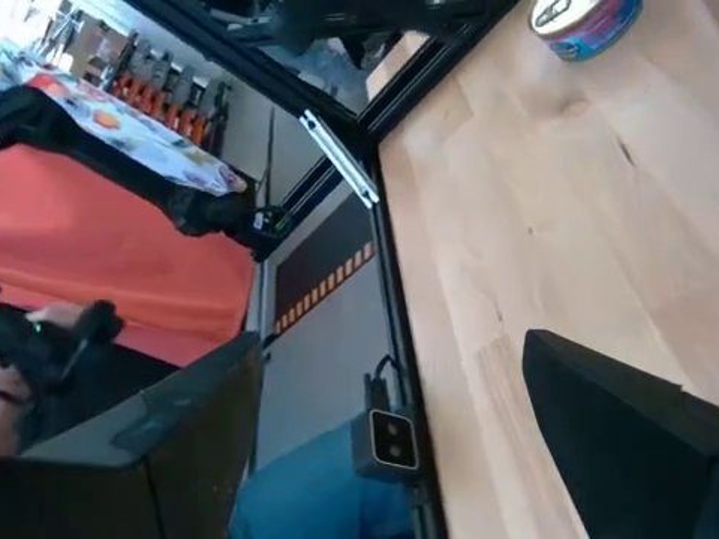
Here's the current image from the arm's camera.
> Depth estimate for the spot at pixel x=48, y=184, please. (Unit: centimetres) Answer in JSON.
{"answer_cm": 222.5}
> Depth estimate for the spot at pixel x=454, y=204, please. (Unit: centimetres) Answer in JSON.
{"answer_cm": 50.3}
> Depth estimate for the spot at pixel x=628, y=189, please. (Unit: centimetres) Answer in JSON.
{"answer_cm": 35.0}
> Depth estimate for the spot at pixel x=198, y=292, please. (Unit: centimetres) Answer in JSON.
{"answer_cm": 270.8}
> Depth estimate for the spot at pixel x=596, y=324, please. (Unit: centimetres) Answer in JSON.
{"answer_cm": 32.9}
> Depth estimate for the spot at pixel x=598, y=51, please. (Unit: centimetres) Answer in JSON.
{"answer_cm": 42.5}
